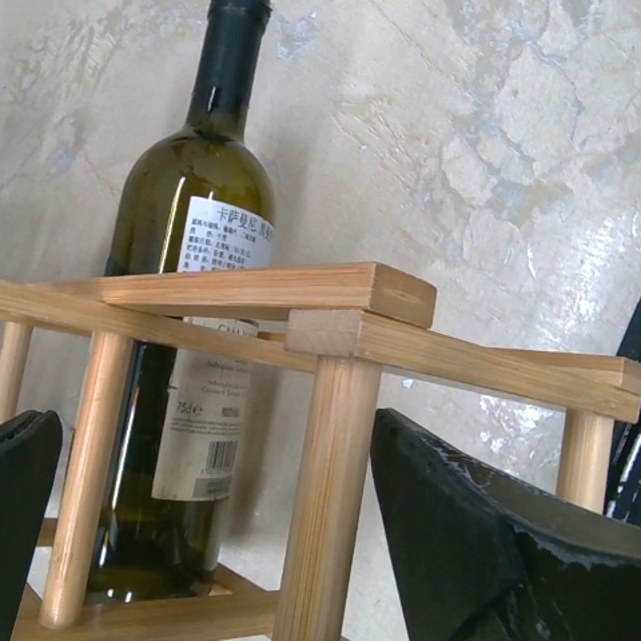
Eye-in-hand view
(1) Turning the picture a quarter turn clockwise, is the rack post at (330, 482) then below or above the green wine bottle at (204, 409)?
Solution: below
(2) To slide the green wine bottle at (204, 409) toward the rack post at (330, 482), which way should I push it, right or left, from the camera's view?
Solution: right
